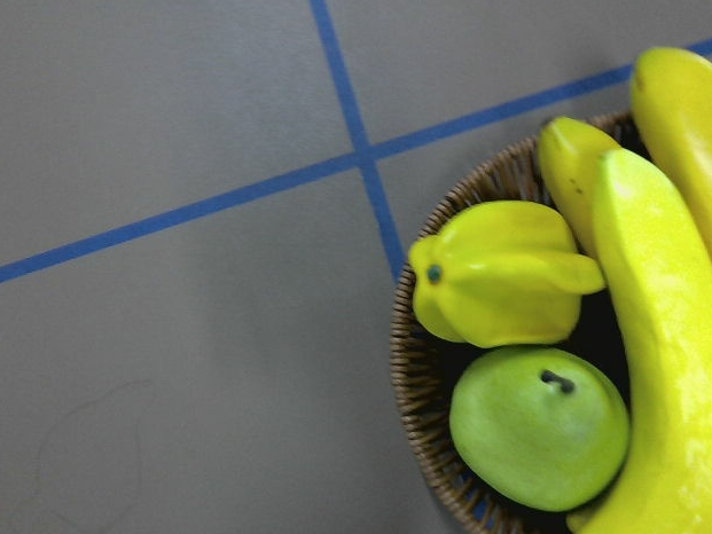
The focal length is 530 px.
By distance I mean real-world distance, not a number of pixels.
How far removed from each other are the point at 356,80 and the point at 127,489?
10.91 inches

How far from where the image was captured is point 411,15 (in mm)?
339

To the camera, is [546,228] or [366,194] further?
[366,194]

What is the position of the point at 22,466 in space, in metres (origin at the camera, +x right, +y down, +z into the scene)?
(-0.193, 0.116, 0.303)

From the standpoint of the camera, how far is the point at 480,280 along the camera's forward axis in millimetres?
213

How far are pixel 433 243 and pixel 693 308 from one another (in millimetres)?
101

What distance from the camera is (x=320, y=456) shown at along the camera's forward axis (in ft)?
0.956

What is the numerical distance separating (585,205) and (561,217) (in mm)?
11

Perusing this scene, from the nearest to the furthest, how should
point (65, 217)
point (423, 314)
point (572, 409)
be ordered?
1. point (572, 409)
2. point (423, 314)
3. point (65, 217)

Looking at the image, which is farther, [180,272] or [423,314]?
[180,272]

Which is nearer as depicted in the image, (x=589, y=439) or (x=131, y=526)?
(x=589, y=439)

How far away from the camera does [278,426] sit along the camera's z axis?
0.296m

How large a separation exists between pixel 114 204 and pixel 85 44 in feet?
0.388

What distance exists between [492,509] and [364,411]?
0.271 ft

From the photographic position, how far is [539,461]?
0.688ft

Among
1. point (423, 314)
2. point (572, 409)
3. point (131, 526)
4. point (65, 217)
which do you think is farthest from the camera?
point (65, 217)

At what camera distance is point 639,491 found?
207 mm

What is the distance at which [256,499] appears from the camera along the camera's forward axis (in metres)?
0.290

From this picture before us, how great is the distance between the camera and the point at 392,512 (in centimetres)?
28.3

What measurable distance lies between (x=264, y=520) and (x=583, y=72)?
32.0cm

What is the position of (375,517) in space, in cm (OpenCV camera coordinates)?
(1.0, 13.4, 28.3)

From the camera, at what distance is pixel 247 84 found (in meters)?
0.339

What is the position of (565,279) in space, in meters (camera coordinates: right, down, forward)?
(0.086, 0.005, 0.217)
